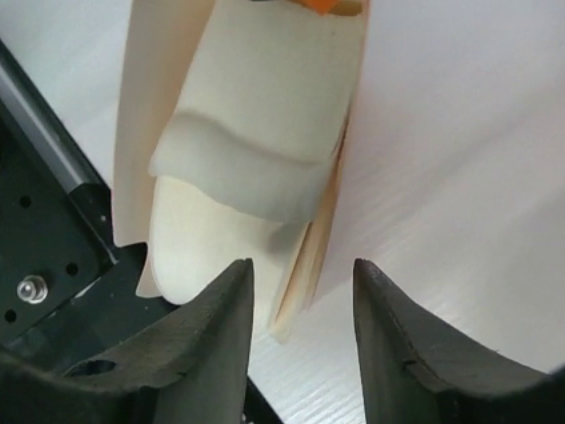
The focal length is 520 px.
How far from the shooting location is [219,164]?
148mm

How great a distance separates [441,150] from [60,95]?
0.190 meters

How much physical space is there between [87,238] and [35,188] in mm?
36

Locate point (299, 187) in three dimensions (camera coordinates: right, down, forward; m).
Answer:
(0.005, -0.007, 0.148)

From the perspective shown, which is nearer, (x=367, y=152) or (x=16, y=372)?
(x=16, y=372)

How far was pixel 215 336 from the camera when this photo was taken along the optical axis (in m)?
0.092

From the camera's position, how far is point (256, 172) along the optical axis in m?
0.147

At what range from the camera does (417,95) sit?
24.0 cm

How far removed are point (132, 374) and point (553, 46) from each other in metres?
0.235

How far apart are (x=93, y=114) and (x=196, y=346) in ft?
0.678

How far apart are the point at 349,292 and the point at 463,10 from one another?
0.142 m

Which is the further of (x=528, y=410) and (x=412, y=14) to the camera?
(x=412, y=14)

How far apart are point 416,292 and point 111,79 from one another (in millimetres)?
182

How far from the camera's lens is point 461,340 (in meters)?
0.087

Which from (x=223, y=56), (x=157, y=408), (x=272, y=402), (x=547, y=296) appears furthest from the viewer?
(x=272, y=402)

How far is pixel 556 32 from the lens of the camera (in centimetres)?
23.1

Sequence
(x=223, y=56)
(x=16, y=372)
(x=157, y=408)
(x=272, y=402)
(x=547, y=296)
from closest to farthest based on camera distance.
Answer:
(x=16, y=372) < (x=157, y=408) < (x=223, y=56) < (x=547, y=296) < (x=272, y=402)

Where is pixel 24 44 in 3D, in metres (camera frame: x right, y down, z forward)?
(-0.130, -0.085, 0.268)

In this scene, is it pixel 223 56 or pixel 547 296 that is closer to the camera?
pixel 223 56

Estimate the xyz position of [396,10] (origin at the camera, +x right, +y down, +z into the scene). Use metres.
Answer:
(0.053, -0.094, 0.241)

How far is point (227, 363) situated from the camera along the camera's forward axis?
0.102m

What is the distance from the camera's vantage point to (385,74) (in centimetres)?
24.2

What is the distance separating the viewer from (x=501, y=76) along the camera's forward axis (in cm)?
23.5
